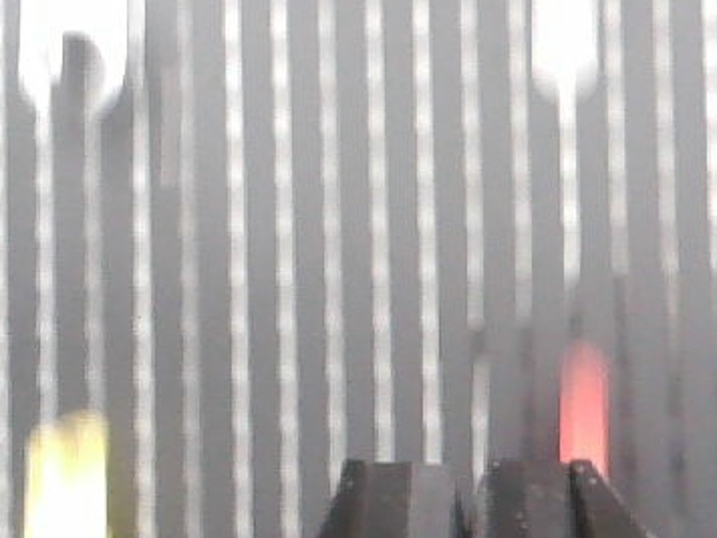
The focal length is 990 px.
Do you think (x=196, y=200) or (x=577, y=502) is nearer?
(x=577, y=502)

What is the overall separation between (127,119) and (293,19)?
66mm

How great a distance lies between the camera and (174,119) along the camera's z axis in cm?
34.8

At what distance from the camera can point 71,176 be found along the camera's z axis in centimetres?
35.0

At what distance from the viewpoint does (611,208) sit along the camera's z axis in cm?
32.4

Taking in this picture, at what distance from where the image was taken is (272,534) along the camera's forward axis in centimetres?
33.9

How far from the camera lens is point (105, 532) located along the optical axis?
346 millimetres

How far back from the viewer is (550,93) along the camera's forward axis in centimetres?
32.8

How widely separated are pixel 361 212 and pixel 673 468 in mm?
134

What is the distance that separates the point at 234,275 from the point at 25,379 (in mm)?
80

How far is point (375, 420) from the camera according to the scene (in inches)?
13.04

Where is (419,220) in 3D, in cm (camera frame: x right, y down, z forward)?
(2.1, -1.6, 33.3)

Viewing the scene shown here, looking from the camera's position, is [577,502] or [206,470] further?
[206,470]

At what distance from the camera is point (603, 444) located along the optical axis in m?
0.32

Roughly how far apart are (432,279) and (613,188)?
0.222ft

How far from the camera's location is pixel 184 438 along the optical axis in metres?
0.34

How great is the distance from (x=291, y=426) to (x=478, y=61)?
0.451ft

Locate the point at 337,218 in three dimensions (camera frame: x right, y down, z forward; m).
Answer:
(-0.007, -0.017, 0.337)

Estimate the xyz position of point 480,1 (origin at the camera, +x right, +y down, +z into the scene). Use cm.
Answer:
(4.1, -9.0, 33.3)

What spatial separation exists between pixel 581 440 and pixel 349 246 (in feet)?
0.33
